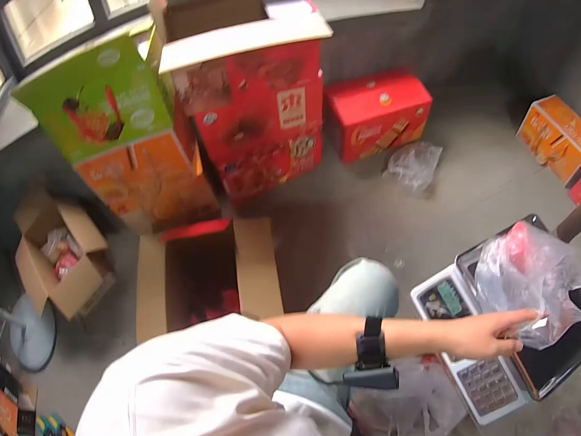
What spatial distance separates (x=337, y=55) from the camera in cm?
124.3

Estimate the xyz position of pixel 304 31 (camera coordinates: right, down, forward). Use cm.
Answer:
(2.0, -43.8, 67.3)

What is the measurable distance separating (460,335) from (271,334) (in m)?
0.231

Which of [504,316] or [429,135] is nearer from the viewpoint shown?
[504,316]

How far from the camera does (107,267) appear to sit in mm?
1102

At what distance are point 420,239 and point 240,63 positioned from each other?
0.832 meters

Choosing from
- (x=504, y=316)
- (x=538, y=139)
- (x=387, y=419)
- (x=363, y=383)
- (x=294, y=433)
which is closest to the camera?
(x=294, y=433)

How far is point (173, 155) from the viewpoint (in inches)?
38.88

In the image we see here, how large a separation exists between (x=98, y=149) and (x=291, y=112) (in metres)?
0.659

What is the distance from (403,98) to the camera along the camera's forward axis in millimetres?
1230

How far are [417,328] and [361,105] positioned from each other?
102.9 cm

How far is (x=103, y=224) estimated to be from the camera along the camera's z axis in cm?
119.4

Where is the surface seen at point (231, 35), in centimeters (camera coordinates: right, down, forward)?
(-16.0, -43.7, 69.1)

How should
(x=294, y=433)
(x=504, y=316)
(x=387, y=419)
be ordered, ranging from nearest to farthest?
(x=294, y=433) → (x=504, y=316) → (x=387, y=419)

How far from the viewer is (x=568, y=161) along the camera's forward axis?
1.059m

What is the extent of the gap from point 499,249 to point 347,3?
1.271 meters

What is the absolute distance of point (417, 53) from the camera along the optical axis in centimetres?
127.5

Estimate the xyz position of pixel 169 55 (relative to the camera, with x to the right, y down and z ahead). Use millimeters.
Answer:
(-311, -379, 673)

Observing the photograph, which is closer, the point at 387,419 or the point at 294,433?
the point at 294,433

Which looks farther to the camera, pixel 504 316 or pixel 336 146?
pixel 336 146

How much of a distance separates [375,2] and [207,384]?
147.8cm

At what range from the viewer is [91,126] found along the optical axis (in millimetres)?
786

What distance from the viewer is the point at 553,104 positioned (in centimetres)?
112.6
